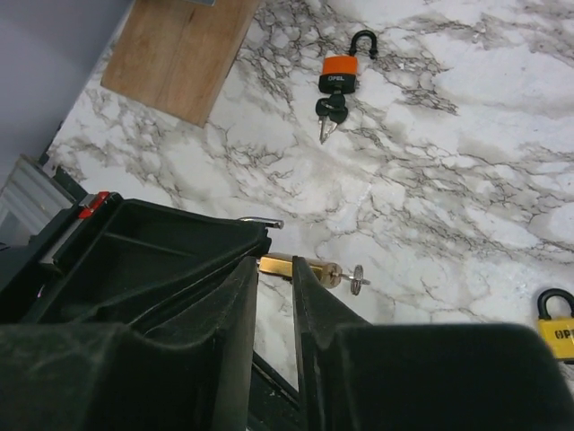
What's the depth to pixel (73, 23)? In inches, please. Around 23.0 inches
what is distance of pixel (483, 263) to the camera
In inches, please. Around 14.8 inches
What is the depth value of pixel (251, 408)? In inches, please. Around 17.4 inches
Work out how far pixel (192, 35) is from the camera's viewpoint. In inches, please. Around 20.8 inches
